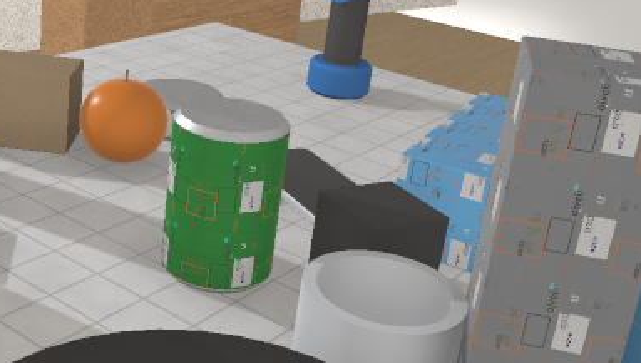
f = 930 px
<question>quick check: the box at (19, 99) or pixel (243, 362) closer to cam? Reply in plain English.</question>
<answer>The nearer one is pixel (243, 362).</answer>
<question>distance from pixel (442, 188) to the box at (19, 99)? Reply in plain English.</question>
<answer>34.8 centimeters</answer>
<question>Say how far pixel (526, 71) is from pixel (467, 181). Reply in plain English.</question>
<answer>Estimated: 21.2 centimeters.</answer>
<question>Can you tell how far pixel (193, 112) is from the camera? Reply in plain English.</question>
<answer>Somewhere near 57.9 centimeters.</answer>
